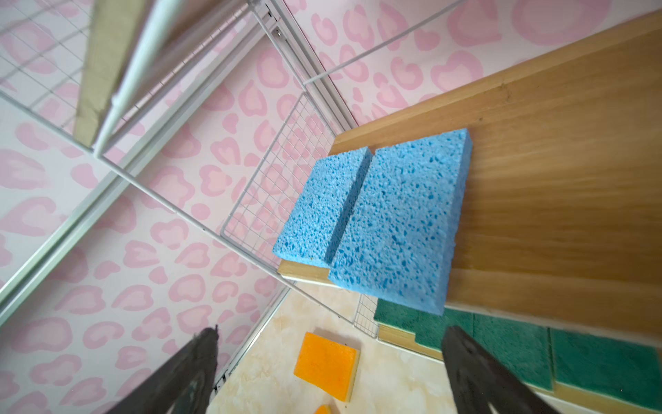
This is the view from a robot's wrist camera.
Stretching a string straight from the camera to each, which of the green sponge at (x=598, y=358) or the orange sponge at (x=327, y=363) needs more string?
the orange sponge

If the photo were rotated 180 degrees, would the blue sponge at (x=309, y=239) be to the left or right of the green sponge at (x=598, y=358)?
right

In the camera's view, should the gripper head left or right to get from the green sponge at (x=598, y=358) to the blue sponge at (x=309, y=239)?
left

